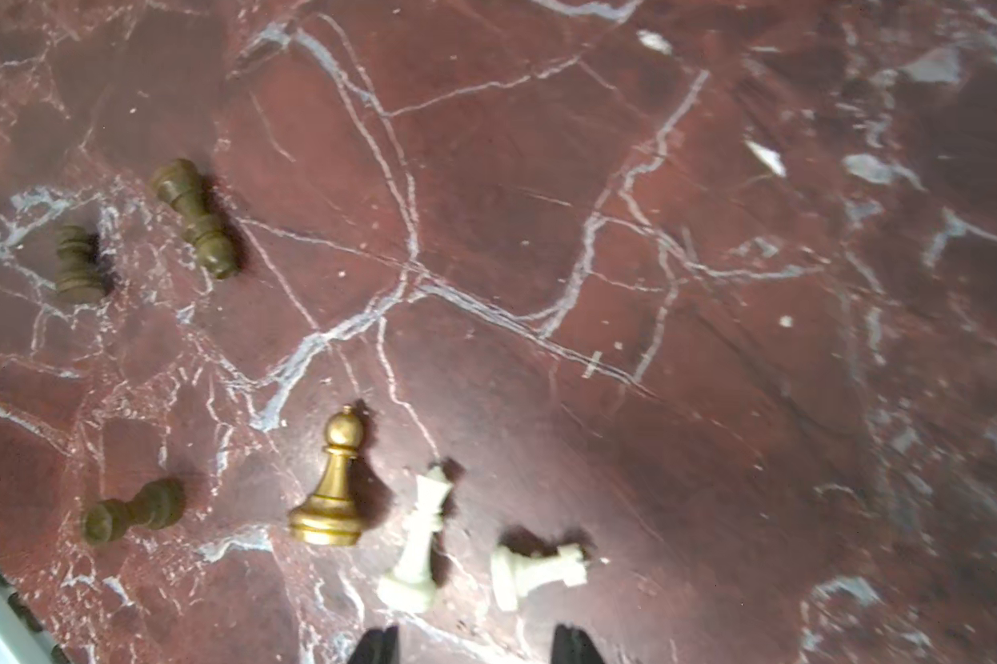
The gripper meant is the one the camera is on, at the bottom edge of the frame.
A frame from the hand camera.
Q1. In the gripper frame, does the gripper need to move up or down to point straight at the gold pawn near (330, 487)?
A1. down

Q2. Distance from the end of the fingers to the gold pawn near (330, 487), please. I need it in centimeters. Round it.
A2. 10

